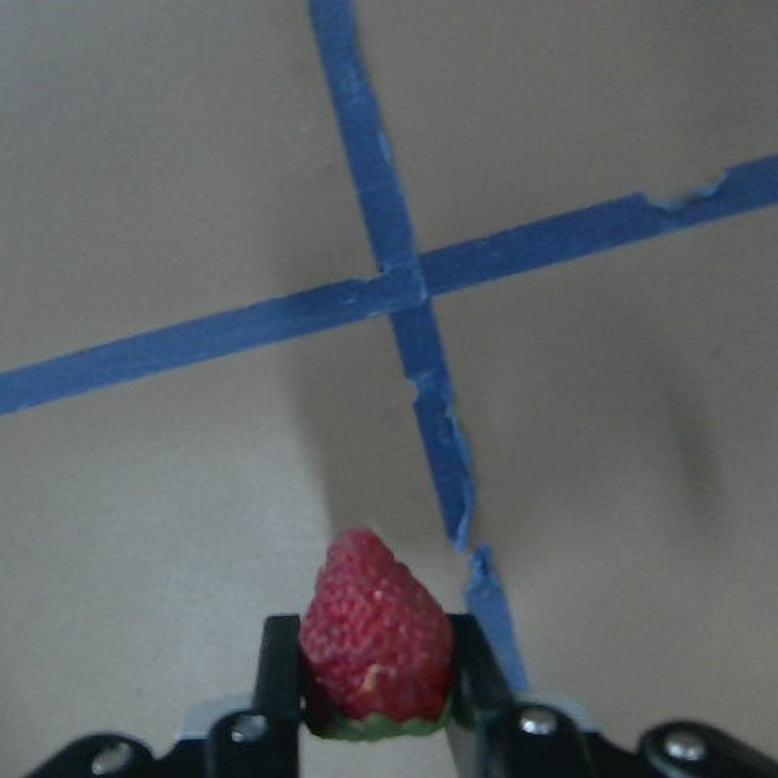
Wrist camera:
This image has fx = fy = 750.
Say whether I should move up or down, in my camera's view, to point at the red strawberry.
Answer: That's a move up.
